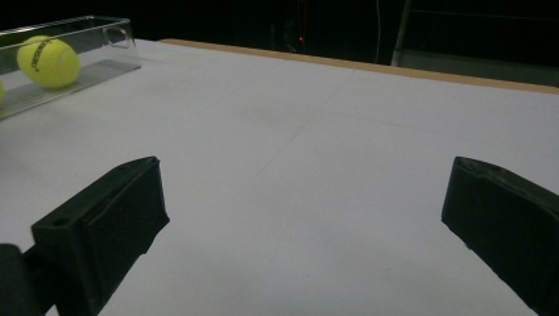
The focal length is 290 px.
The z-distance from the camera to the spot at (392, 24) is 1415 millimetres.
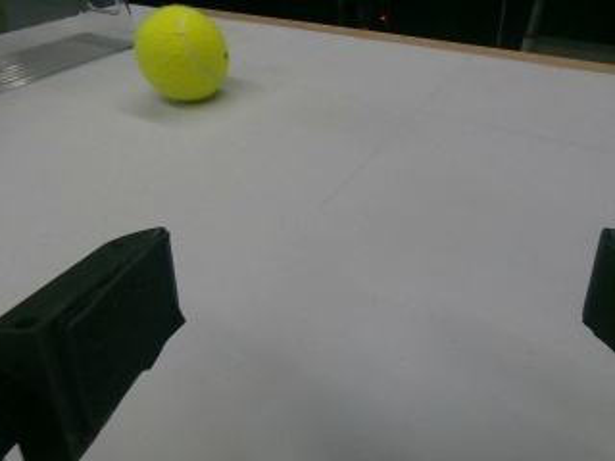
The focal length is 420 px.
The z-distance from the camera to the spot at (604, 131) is 261 millimetres.
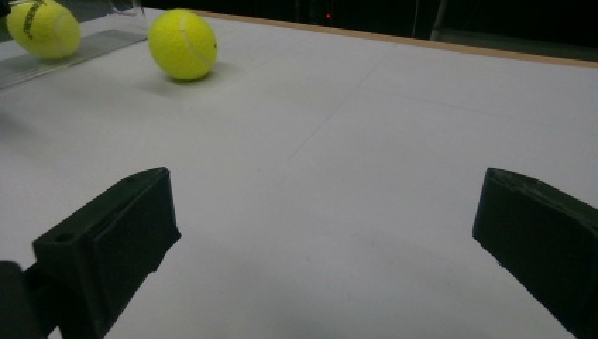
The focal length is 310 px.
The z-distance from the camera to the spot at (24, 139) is 241 millimetres.
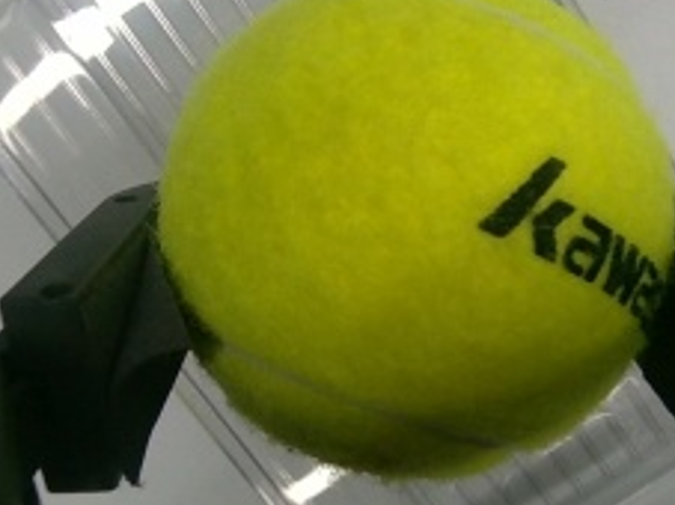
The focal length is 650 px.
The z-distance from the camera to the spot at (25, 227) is 193 millimetres.
